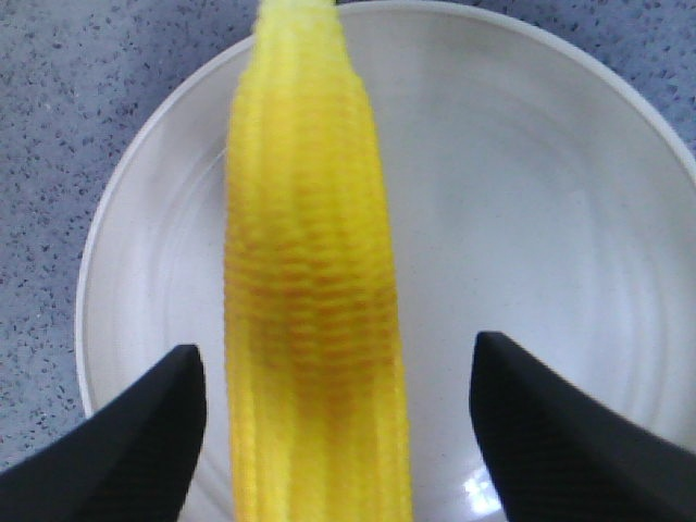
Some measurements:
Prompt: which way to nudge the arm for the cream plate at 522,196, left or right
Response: right

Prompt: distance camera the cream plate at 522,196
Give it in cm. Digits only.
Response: 17.3

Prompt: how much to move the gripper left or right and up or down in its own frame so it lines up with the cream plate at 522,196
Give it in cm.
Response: right 6.0; up 2.2

